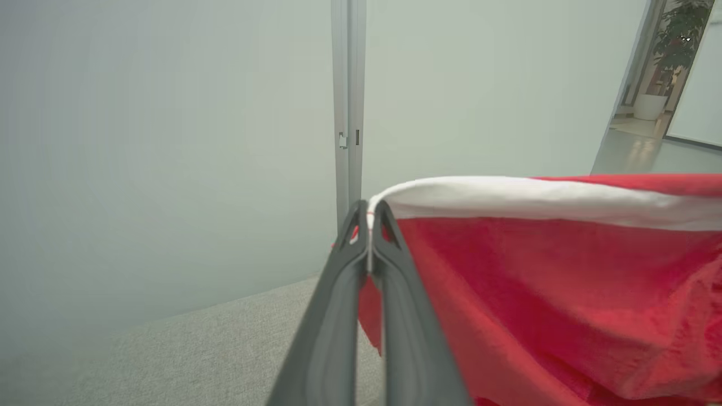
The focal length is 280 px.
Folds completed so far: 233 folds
Of the two, point (123, 351) and point (166, 289), which one is farther back?
point (166, 289)
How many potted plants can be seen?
One.
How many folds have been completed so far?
So far, 233 folds have been completed.
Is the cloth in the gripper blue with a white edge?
No, it's red with a white edge.
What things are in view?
A gripper holding some fabric, a pale surface, light panels with a grey metal post, and a plant in a pot in the background.
